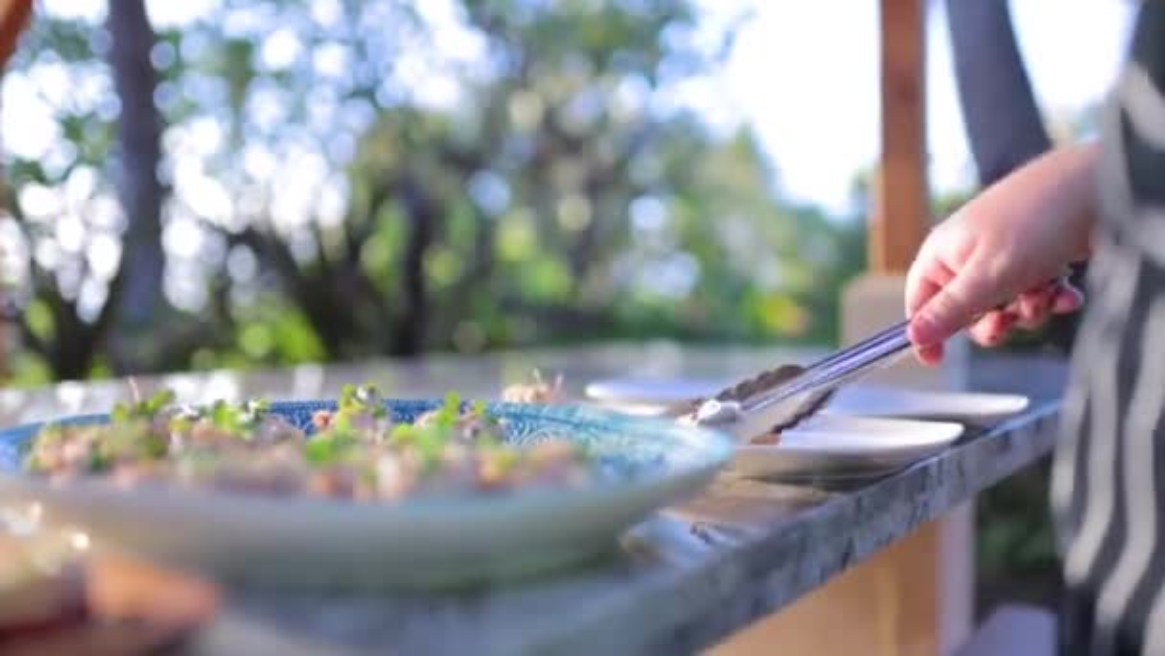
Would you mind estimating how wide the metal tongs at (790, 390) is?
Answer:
approximately 38 millimetres
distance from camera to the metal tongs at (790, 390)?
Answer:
approximately 1401 millimetres
